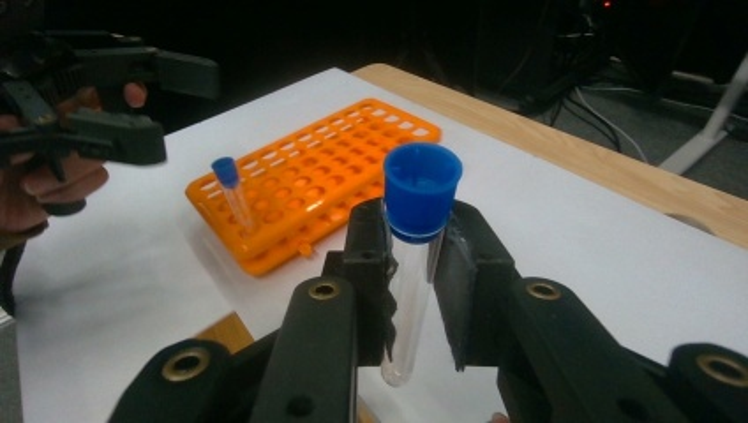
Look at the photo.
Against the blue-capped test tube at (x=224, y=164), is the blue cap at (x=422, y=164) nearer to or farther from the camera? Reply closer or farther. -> closer
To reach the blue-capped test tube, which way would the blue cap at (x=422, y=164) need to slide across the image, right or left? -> left
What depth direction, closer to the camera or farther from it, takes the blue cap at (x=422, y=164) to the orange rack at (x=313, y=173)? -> farther
